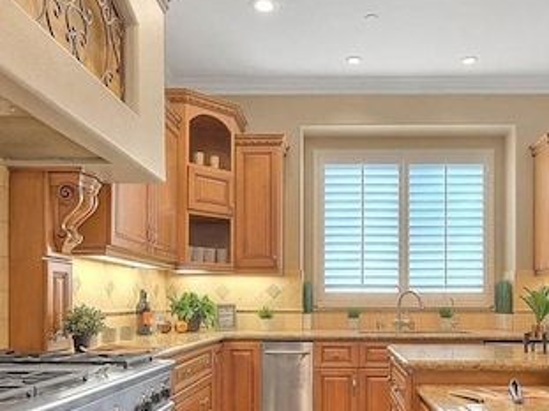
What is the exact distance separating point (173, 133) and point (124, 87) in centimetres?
163

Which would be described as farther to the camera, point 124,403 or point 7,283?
point 7,283

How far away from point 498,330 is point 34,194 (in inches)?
142

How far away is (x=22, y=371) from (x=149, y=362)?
20.9 inches

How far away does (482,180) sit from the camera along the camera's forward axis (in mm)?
4743

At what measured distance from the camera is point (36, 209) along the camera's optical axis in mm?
2627

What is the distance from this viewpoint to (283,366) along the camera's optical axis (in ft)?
12.8

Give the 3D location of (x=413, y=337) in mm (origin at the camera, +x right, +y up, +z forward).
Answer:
(1047, -989, 3793)

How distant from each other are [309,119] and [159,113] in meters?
2.30

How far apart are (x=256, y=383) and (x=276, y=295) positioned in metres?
0.95

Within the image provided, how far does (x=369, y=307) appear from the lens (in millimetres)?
4661

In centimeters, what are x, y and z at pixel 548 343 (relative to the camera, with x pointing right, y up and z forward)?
(136, -68, 243)

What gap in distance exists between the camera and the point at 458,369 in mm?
1993

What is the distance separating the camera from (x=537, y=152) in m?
4.42

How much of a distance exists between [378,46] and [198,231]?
208 centimetres

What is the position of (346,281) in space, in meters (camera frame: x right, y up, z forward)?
(0.67, -0.70, 4.74)

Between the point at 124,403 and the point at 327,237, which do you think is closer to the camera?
the point at 124,403

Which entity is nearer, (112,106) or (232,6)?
(112,106)

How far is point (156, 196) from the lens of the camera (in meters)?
3.68

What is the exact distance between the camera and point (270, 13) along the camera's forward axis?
3.71 metres

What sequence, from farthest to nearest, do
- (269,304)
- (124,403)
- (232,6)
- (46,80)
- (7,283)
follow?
(269,304) > (232,6) > (7,283) > (124,403) > (46,80)

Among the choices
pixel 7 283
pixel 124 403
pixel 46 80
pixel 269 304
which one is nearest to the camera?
pixel 46 80

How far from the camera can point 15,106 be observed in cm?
190
